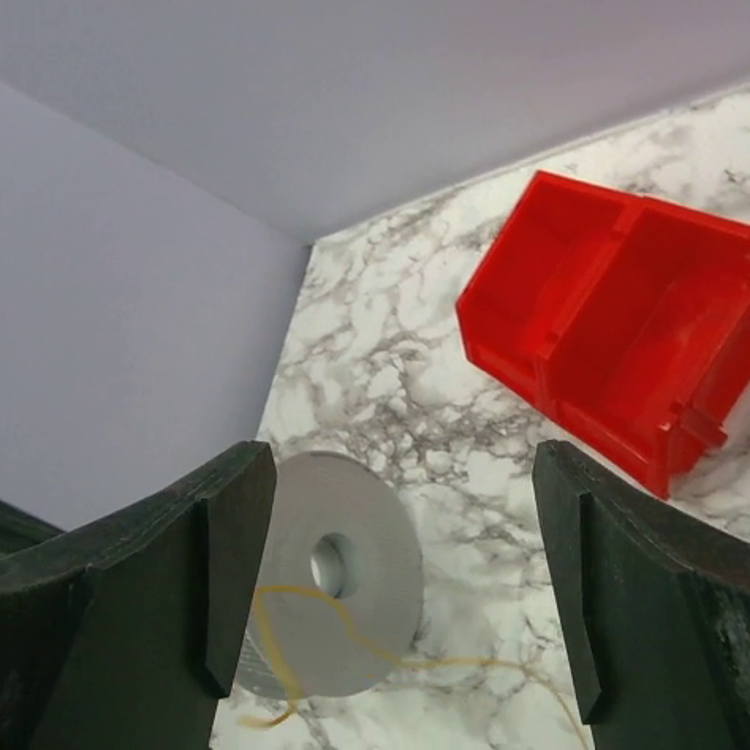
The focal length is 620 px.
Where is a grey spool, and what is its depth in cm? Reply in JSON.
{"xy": [340, 540], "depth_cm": 54.1}
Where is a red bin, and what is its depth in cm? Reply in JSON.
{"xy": [630, 314], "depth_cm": 49.0}
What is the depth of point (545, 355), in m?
0.47
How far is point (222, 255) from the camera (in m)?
0.94
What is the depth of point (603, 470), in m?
0.12
